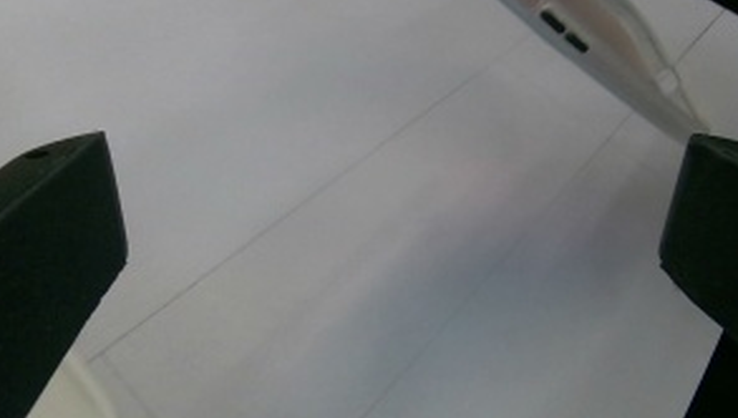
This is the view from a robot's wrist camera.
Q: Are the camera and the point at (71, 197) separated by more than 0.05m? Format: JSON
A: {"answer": true}
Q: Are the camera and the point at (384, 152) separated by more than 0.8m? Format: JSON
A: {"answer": false}
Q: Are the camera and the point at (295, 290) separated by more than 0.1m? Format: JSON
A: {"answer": true}
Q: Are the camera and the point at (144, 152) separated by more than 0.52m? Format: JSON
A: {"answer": false}
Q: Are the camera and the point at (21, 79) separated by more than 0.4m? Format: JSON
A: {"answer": false}
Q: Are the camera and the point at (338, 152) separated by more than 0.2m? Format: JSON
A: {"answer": true}
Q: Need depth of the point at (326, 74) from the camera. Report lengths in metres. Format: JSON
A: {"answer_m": 0.34}
